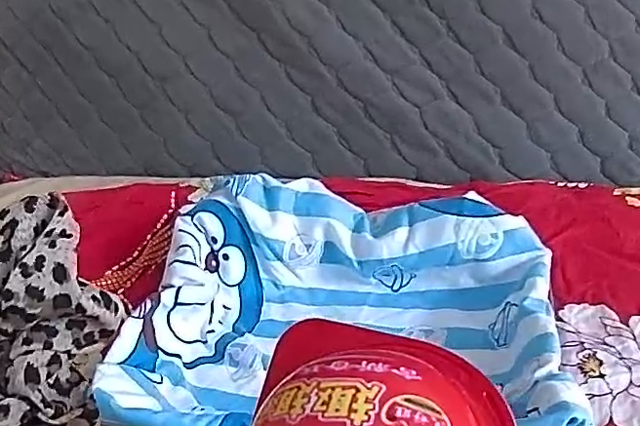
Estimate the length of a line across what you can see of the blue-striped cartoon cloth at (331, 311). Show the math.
Real size ≈ 29.7 cm
Opposite edges: (143, 303), (553, 322)
Size in pixels = √((553 − 143)² + (322 − 303)²) = 410 px
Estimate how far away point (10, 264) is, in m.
0.146
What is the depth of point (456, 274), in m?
0.486
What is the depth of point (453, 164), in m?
0.728
